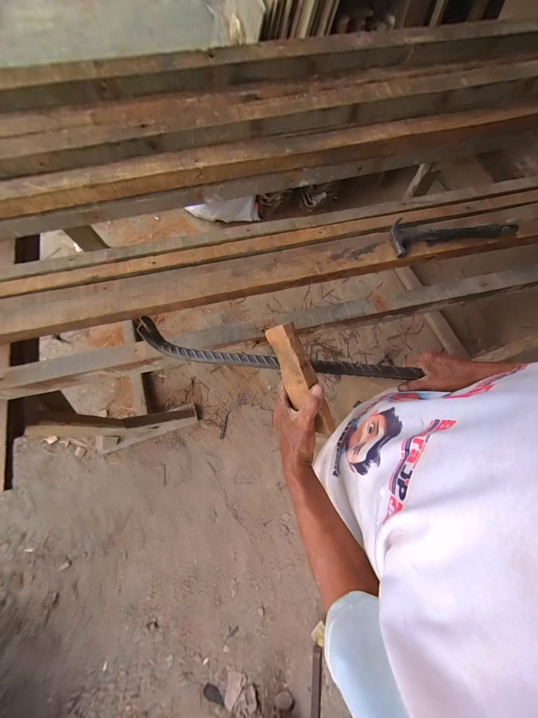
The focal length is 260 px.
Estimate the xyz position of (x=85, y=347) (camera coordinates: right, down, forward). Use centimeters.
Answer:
(-101.3, -6.5, 142.5)

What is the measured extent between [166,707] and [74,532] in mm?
766

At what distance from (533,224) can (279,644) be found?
1.730 metres

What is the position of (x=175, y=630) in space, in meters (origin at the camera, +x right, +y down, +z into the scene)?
(-0.389, 1.128, 1.077)

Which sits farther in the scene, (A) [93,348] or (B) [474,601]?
(A) [93,348]

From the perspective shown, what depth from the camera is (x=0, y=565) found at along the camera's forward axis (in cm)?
110.4

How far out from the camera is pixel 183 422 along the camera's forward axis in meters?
1.280

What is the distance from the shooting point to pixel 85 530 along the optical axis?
1164mm

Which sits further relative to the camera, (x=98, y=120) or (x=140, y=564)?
(x=140, y=564)

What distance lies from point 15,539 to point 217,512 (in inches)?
34.79

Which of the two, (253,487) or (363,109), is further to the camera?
(253,487)

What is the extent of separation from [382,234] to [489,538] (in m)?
0.738

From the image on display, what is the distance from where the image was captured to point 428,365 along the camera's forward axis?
474 mm

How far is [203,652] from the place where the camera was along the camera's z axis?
3.485ft

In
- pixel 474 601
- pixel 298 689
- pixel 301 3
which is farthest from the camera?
pixel 301 3

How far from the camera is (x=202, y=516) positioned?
3.942ft

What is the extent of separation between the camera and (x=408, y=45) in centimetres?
71.1

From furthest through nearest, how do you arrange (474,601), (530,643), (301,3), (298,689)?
1. (301,3)
2. (298,689)
3. (474,601)
4. (530,643)

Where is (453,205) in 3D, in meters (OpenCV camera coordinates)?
(0.535, -0.446, 0.750)

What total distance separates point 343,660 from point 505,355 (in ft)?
4.252

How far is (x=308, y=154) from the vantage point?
2.325 ft

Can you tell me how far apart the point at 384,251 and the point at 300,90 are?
496 mm

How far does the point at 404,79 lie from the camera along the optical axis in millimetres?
726
